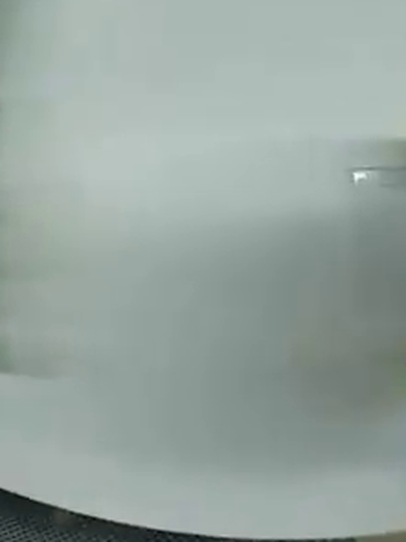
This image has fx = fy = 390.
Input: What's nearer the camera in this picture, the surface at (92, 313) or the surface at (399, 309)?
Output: surface at (399, 309)
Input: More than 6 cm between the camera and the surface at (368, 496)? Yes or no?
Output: yes
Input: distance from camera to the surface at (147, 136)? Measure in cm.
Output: 13.1
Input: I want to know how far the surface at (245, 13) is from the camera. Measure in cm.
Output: 12.1
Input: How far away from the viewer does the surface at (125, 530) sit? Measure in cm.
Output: 15.2
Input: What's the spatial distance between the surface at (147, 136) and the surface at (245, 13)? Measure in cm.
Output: 6.0
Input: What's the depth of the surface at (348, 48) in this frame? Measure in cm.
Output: 11.4
